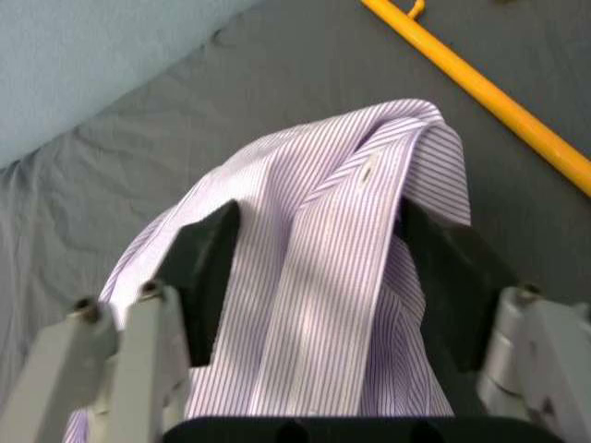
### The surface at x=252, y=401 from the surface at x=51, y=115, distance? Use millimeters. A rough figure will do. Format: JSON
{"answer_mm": 515}

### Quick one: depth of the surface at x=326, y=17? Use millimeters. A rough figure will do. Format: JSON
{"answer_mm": 291}

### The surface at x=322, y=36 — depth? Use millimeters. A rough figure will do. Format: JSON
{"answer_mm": 286}

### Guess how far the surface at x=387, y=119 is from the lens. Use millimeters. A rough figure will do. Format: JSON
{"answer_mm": 160}

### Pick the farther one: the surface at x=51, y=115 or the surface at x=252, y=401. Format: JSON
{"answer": "surface at x=51, y=115"}

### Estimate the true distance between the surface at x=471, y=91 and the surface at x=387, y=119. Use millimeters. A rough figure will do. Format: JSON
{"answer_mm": 96}

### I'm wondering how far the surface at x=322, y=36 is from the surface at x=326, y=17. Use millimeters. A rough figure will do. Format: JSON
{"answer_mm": 18}

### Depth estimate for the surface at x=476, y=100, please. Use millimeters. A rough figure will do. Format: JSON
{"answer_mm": 210}

